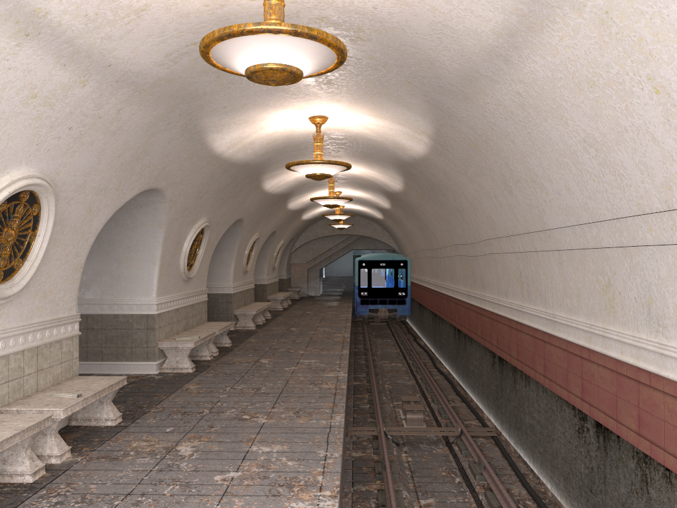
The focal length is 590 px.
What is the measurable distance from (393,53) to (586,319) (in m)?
3.26

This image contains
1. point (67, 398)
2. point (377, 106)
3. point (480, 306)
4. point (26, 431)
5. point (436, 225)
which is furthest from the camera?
point (436, 225)

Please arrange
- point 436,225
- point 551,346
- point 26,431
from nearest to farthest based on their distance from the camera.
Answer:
point 26,431 → point 551,346 → point 436,225

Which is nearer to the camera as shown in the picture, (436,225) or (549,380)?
(549,380)

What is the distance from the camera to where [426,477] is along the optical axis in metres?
8.07

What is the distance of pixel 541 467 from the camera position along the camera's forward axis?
7630 mm

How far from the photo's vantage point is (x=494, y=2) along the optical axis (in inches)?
158

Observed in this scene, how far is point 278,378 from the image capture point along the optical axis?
9.20 meters

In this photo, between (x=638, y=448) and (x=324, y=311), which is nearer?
(x=638, y=448)

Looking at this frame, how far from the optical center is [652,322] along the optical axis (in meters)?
4.54

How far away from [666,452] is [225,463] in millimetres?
3635

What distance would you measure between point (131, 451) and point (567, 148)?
4907 mm

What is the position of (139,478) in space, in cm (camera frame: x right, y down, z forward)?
(-169, 190, 497)

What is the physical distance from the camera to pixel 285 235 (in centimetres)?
2305

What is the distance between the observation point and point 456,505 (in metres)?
7.13

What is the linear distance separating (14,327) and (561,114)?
5.28 m

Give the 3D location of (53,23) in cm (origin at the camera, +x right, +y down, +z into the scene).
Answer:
(-198, -160, 407)

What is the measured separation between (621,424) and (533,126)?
9.03 feet

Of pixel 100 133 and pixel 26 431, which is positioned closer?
pixel 26 431

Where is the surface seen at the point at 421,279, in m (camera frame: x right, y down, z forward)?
(2.88, 0.88, 20.36)

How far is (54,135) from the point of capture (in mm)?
5195

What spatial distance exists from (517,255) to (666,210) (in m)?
4.03

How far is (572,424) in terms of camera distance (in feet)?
21.5
